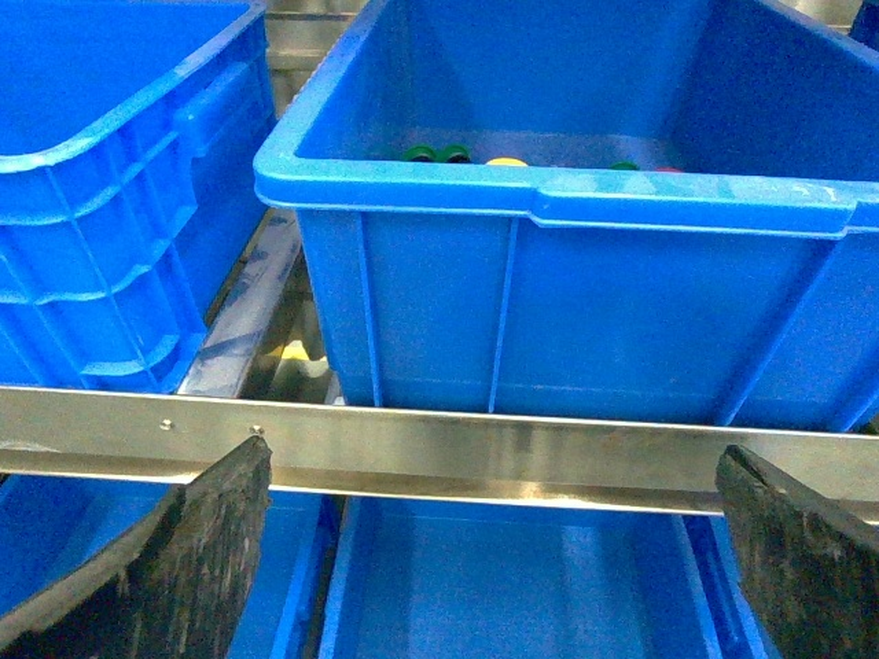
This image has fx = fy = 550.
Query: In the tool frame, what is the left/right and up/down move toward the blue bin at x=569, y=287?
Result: Right by 5.0 centimetres; down by 3.5 centimetres.
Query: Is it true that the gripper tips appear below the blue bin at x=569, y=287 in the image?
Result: Yes.
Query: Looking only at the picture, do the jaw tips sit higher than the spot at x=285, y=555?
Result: Yes.
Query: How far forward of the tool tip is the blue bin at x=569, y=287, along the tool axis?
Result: 14.8 centimetres.
